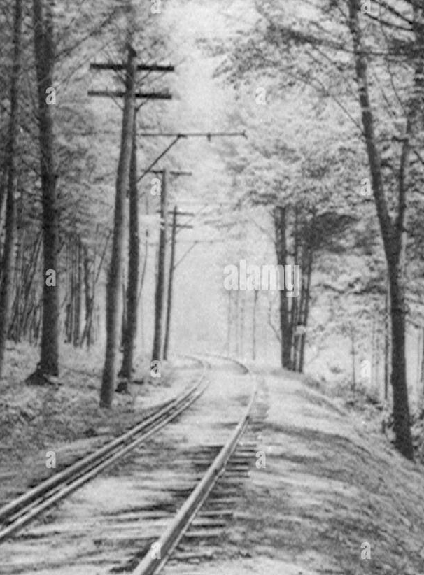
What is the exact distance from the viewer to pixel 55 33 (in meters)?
22.7

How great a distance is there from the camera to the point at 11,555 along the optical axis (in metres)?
8.65

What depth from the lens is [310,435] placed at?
16883mm

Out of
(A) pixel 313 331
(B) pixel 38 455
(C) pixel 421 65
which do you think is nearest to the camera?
(C) pixel 421 65

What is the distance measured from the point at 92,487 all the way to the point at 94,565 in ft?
12.0

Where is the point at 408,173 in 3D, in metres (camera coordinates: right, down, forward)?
(4.38, -2.53, 20.87)

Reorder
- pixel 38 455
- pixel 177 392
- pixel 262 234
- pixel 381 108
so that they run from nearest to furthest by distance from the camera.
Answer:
pixel 38 455
pixel 381 108
pixel 177 392
pixel 262 234

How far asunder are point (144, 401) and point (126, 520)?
13.9 m

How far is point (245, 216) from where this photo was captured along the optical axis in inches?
1611

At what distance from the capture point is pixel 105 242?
47326 mm

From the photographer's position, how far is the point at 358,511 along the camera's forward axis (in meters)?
11.1

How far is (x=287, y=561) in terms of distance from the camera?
8370mm

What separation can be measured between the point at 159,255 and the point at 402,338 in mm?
21031

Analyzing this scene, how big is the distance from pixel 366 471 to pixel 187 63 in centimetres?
1792

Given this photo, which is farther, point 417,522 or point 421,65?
point 417,522

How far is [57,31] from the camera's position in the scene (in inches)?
903

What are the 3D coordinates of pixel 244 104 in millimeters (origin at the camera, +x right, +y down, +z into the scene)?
(1226, -6839, 35450)

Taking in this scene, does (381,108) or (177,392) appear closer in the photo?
(381,108)

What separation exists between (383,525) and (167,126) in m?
26.5

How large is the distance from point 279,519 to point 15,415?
30.0 feet

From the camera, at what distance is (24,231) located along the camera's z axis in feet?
121

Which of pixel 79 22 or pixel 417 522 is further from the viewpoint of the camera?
pixel 79 22

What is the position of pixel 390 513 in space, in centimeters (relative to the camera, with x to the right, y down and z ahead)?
(229, 290, 1195)
